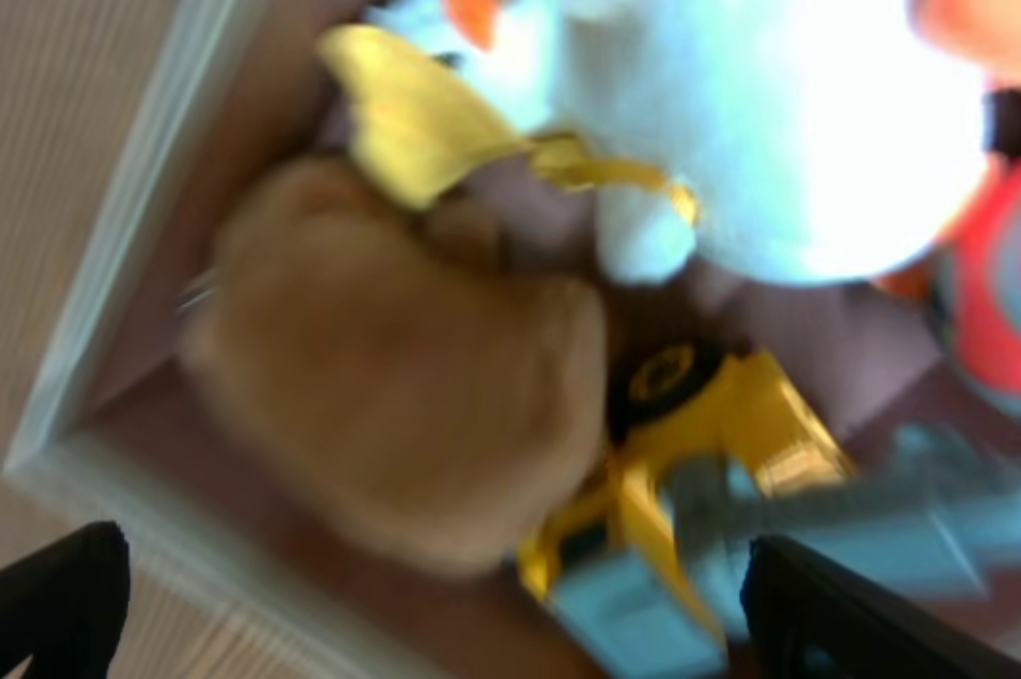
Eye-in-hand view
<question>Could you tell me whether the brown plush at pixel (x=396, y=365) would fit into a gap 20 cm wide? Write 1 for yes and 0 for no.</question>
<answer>1</answer>
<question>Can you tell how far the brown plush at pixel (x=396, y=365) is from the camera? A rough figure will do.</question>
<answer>13 cm.</answer>
